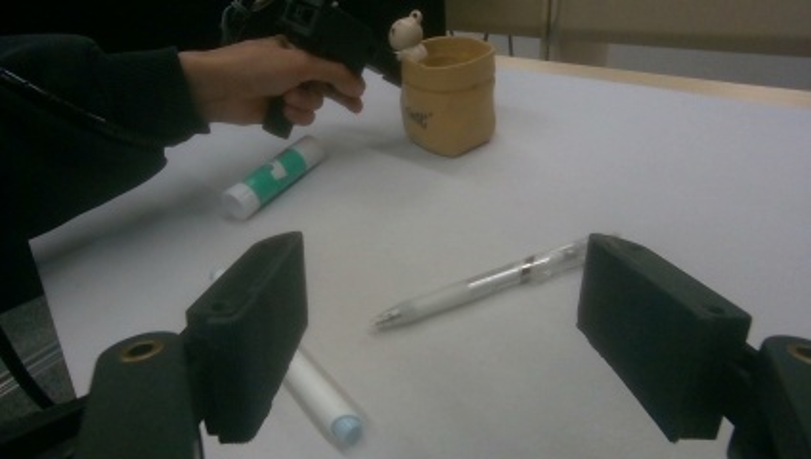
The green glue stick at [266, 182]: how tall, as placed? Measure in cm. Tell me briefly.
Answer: I'd say 2.1 cm.
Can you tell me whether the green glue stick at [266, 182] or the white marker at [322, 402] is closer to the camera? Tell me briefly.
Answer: The white marker, I think.
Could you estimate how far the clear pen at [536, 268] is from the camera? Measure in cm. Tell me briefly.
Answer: Its depth is about 22.8 cm.
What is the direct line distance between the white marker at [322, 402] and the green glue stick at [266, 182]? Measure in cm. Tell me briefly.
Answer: Straight line: 19.8 cm.
